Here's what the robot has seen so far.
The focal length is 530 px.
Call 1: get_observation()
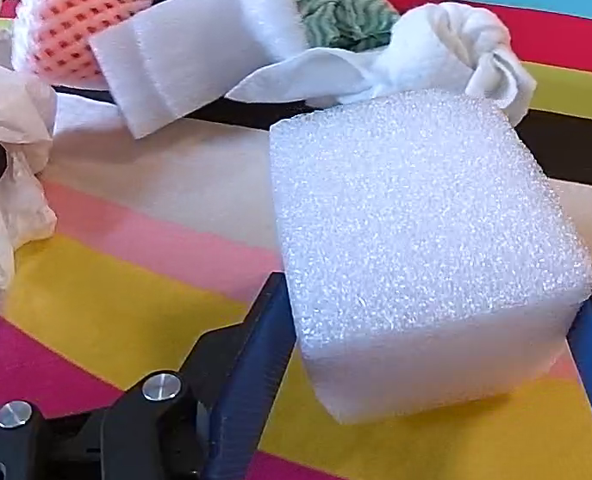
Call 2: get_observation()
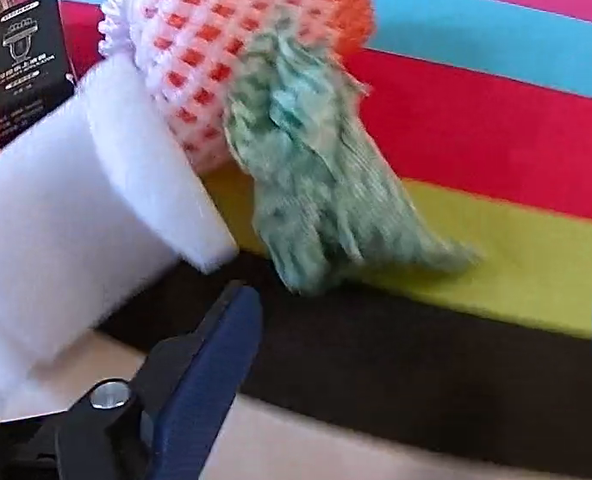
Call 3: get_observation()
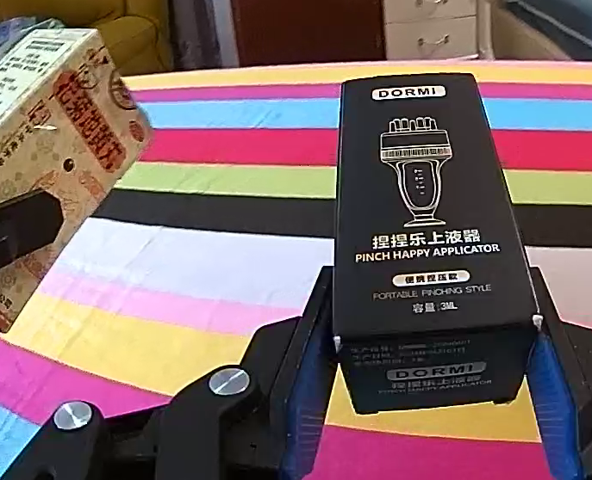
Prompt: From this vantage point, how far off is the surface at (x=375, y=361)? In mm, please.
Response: 95

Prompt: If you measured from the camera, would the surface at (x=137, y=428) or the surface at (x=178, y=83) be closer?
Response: surface at (x=137, y=428)

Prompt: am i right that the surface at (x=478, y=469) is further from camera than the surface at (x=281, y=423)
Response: Yep.

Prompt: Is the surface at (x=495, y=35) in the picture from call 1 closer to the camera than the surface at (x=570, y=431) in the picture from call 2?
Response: Nope.

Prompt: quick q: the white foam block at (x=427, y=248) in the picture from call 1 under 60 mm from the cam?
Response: Nope.

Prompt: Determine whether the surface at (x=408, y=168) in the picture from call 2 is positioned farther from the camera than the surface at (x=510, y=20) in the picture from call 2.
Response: Nope.

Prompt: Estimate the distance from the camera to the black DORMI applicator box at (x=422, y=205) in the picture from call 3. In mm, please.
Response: 103

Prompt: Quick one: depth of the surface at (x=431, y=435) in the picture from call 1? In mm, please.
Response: 135

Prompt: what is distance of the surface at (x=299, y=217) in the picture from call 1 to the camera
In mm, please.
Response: 118

